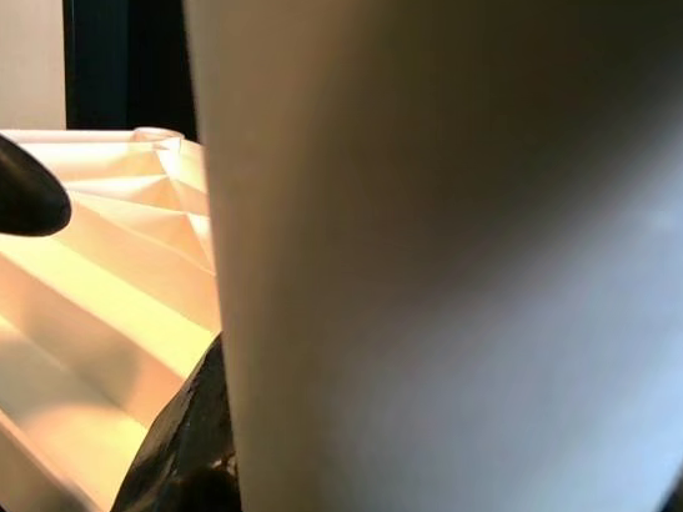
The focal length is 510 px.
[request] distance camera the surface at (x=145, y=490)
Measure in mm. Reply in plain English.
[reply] Roughly 61 mm from the viewpoint.
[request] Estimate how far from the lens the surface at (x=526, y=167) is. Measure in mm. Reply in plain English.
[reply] Close to 44 mm.
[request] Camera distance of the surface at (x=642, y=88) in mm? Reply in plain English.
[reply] About 42 mm from the camera.
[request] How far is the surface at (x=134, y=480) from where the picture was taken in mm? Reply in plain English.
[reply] Looks like 64 mm.
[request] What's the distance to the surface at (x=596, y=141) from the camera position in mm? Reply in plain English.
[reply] The depth is 43 mm.
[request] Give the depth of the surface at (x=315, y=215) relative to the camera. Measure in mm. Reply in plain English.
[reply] 49 mm.
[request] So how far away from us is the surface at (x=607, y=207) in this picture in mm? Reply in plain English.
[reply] It's 46 mm away.
